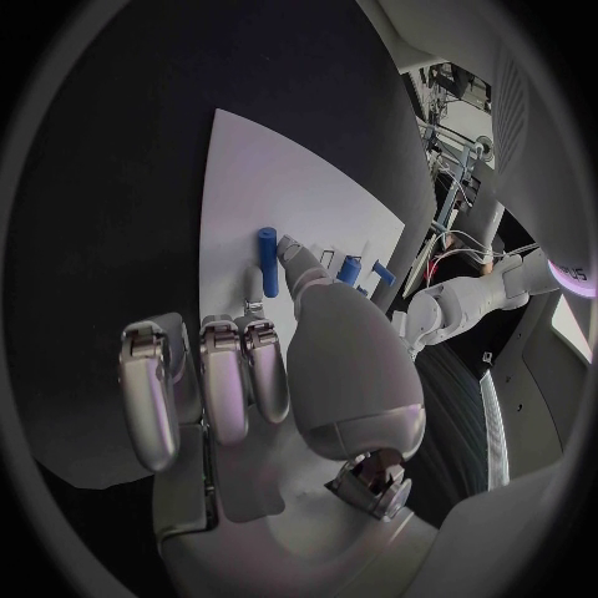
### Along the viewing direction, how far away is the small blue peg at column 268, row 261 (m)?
0.130m

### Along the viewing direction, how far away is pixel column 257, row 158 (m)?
0.095m

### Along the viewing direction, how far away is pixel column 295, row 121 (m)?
0.095m

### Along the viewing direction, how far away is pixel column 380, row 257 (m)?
0.300m

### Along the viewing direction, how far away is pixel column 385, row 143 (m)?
0.160m

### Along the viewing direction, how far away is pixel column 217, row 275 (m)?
0.120m

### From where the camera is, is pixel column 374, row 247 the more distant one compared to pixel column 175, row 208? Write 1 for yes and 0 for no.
1

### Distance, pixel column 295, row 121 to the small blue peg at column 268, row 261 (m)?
0.089m

